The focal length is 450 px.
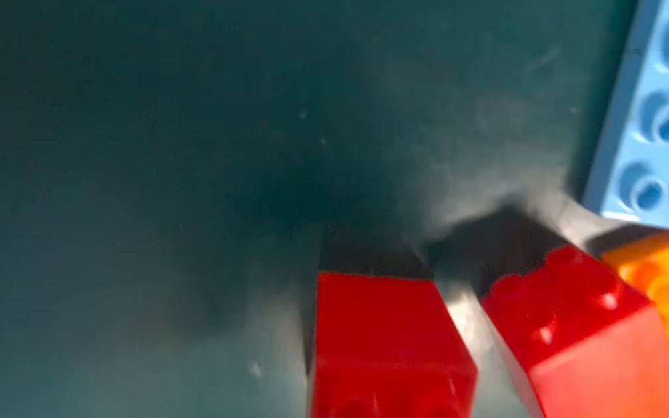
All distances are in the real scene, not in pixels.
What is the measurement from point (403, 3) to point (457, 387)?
78 millimetres

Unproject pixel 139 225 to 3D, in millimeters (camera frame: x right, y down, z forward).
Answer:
(-46, 3, 115)

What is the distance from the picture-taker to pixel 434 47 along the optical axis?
102 mm

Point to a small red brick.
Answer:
(387, 378)

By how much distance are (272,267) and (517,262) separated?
6.6 centimetres

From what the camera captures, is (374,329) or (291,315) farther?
(291,315)

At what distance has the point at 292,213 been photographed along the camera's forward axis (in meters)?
0.115

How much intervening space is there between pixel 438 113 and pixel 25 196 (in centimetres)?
9.8

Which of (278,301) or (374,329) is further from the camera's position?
(278,301)

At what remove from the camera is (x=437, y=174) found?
0.112 meters

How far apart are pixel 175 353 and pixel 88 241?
0.035 meters

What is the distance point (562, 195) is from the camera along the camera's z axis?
114mm

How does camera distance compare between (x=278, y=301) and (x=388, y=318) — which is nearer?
(x=388, y=318)

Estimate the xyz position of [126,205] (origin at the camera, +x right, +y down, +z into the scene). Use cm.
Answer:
(-4.9, -0.1, 11.4)

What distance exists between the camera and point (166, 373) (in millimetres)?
128

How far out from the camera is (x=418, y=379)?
88mm

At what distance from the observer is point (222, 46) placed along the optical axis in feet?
0.336

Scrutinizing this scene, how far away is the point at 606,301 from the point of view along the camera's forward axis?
0.098 metres
